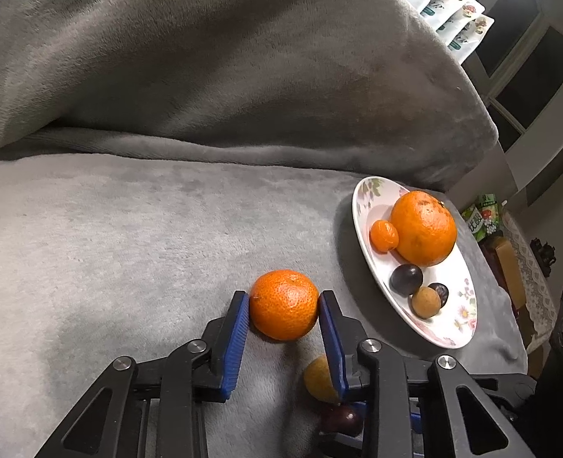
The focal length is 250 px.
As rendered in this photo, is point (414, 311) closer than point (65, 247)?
No

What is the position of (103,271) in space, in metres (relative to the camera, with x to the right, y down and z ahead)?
(-0.089, 0.021, 0.103)

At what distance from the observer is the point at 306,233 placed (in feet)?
0.61

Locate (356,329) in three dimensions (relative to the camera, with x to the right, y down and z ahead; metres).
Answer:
(0.029, 0.039, 0.090)

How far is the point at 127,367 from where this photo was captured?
0.06 meters

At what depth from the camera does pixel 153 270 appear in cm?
11.8

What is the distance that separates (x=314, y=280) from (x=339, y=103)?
146 millimetres

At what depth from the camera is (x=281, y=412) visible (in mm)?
103

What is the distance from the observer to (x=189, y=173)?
0.553 feet

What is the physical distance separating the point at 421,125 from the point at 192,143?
26.1 cm

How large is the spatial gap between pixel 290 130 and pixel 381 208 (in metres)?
0.12

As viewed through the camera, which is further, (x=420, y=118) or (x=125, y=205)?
(x=420, y=118)

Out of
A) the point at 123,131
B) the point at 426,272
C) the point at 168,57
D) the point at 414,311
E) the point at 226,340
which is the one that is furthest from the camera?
the point at 426,272

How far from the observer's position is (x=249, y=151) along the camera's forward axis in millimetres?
210

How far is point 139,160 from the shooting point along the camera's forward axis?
156mm

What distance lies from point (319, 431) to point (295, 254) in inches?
4.43

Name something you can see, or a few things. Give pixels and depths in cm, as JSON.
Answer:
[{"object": "soft backrest", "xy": [207, 61], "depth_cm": 13.6}, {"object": "grey blanket", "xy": [103, 247], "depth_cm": 10.9}, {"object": "mandarin", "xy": [284, 304], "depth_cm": 11.1}]

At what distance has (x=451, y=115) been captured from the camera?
25.7 centimetres
